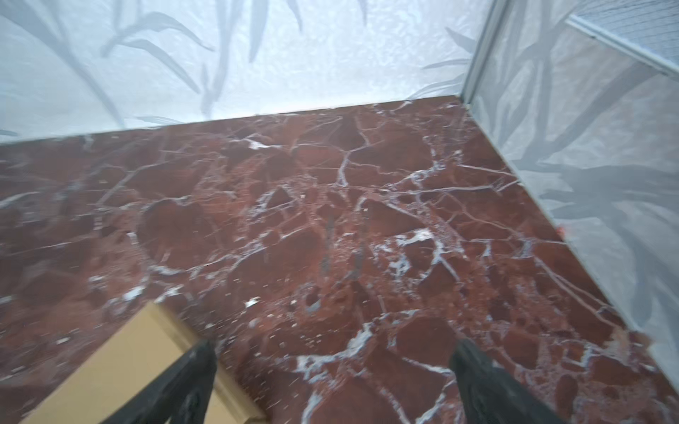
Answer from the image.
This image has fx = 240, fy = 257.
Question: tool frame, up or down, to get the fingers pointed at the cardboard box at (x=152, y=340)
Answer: You'd move down.

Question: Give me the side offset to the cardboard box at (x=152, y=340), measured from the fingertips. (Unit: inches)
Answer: Approximately 6.7 inches left.

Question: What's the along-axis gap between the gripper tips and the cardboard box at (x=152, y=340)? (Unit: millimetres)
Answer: Estimated 87 millimetres.

